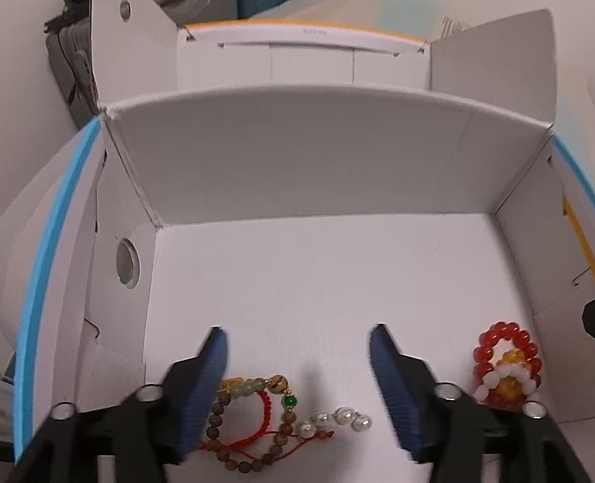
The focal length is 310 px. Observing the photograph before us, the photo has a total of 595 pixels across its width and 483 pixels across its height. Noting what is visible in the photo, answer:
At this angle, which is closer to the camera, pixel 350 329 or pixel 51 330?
pixel 51 330

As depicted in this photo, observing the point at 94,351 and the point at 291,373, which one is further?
the point at 291,373

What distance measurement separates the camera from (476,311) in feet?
0.718

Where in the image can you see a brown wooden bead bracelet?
(248, 433)

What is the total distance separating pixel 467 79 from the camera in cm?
29.5

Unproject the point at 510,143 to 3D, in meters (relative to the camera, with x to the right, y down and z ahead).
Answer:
(0.171, -0.082, 0.199)

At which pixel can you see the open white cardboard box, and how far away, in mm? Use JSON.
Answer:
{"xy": [325, 281], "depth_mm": 228}

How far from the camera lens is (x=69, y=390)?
97 mm

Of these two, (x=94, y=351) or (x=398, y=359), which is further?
(x=94, y=351)

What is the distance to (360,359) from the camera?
19.7 cm

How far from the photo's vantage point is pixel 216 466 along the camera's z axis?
0.154 m

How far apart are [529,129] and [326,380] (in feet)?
0.807

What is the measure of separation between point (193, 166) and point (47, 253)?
0.118 m

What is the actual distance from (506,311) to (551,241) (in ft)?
0.240

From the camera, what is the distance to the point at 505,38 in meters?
0.214

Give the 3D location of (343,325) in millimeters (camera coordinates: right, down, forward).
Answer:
(32, 59, 210)

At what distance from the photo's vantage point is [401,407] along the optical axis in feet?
0.250

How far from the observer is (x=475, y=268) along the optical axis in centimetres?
24.1

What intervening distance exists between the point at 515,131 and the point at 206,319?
0.902ft
